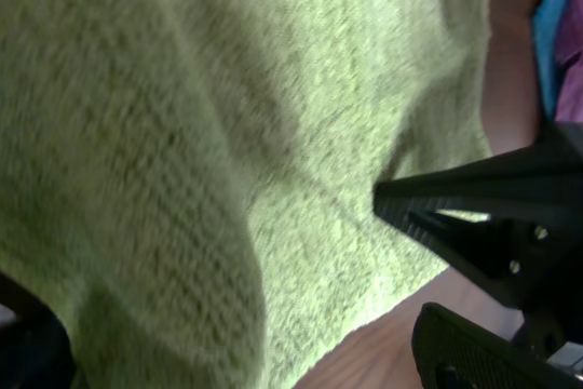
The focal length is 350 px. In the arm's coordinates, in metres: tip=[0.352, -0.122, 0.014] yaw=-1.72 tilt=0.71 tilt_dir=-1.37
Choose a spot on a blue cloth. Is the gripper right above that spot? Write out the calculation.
Blue cloth: at (541, 28)
Where the gripper would land: (227, 311)
Error right in the image ≈ 0.324 m
Error up in the image ≈ 0.125 m
Image right, in the arm's axes = (cos(yaw), sin(yaw)) = (cos(-1.72), sin(-1.72)) = (-0.149, -0.989)
Image up, in the arm's axes = (-sin(yaw), cos(yaw)) = (0.989, -0.149)
Move = error right × image right + error up × image up = 0.324 × (-0.149, -0.989) + 0.125 × (0.989, -0.149) = (0.075, -0.339) m
Target = tip + move = (0.352, -0.122) + (0.075, -0.339) = (0.427, -0.461) m
Distance to move = √(0.075² + (-0.339)²) = 0.347 m
Lined up (within 0.02 m)? 0.347 ≥ 0.02, so no
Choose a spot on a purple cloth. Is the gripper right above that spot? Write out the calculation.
Purple cloth: at (568, 53)
Where the gripper would land: (227, 311)
Error right in the image ≈ 0.365 m
Error up in the image ≈ 0.108 m
Image right, in the arm's axes = (cos(yaw), sin(yaw)) = (cos(-1.72), sin(-1.72)) = (-0.149, -0.989)
Image up, in the arm's axes = (-sin(yaw), cos(yaw)) = (0.989, -0.149)
Move = error right × image right + error up × image up = 0.365 × (-0.149, -0.989) + 0.108 × (0.989, -0.149) = (0.052, -0.377) m
Target = tip + move = (0.352, -0.122) + (0.052, -0.377) = (0.404, -0.499) m
Distance to move = √(0.052² + (-0.377)²) = 0.381 m
Lined up (within 0.02 m)? 0.381 ≥ 0.02, so no
